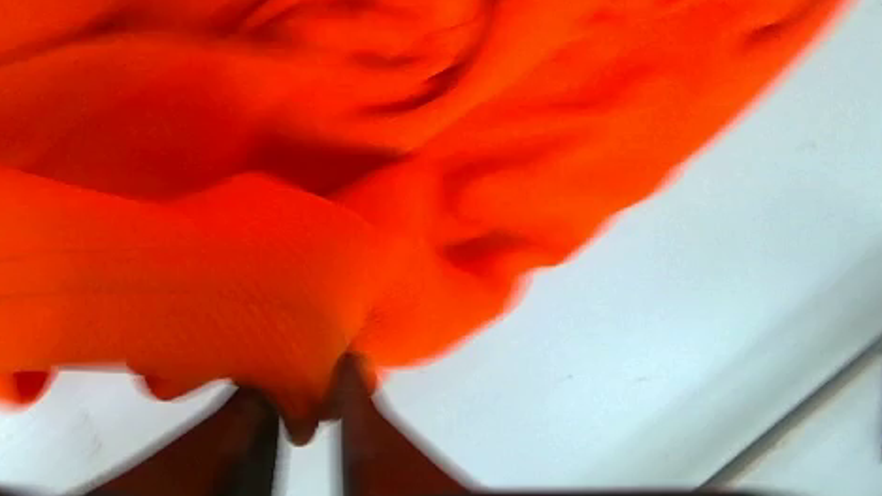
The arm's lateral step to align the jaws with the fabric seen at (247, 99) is 2.1 cm left.
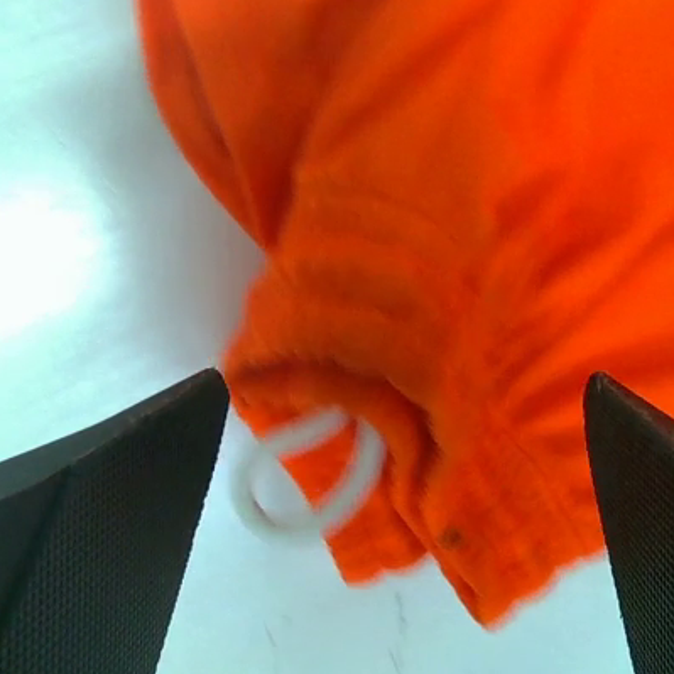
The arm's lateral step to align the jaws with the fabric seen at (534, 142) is 4.1 cm right.
